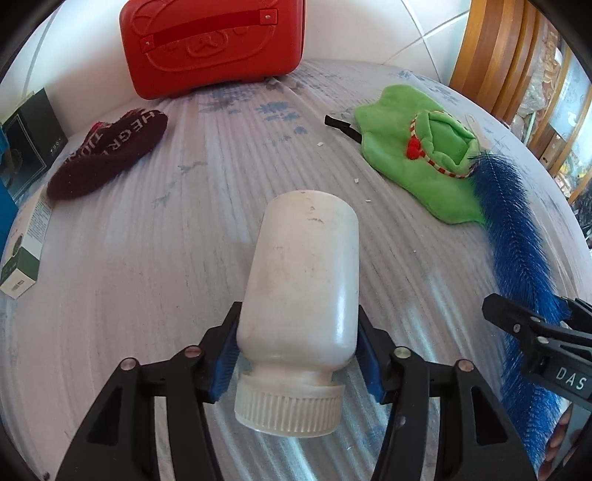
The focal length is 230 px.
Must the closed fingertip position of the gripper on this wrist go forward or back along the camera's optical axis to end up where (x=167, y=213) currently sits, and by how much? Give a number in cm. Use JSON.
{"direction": "forward", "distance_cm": 2.6}

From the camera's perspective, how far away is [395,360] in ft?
0.225

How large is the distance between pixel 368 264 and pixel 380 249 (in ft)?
0.049

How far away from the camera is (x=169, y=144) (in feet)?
0.676

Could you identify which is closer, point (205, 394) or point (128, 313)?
point (205, 394)

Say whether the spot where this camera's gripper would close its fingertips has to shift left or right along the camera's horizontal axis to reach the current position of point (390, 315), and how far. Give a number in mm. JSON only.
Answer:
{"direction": "right", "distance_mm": 56}

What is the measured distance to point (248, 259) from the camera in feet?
0.454

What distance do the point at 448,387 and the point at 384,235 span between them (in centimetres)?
11.0

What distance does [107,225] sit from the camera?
5.95 inches

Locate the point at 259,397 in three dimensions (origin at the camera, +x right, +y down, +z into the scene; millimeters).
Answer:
(-12, 49, 64)

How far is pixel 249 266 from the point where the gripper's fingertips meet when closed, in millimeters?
37

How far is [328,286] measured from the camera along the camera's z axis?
3.24 inches

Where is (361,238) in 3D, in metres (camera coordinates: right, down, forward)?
(0.044, -0.008, 0.147)

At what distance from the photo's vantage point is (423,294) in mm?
127

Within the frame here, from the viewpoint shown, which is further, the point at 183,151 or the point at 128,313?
the point at 183,151

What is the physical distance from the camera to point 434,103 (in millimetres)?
196

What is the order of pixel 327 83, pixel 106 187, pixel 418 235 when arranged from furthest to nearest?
pixel 327 83 > pixel 106 187 > pixel 418 235

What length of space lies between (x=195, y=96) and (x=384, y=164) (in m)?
0.307

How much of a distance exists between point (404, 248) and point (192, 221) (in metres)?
0.150

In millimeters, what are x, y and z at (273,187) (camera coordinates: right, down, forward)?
(-17, -48, 169)

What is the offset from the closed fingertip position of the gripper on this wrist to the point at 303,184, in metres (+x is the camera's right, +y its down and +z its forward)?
(0.007, -0.085, 0.040)

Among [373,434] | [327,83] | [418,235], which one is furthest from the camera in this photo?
[327,83]

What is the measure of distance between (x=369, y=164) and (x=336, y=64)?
0.392m

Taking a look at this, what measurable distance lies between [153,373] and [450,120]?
12.68 inches

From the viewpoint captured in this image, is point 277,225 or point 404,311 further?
point 404,311

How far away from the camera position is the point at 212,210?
0.517 feet

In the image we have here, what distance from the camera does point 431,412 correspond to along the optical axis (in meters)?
0.089
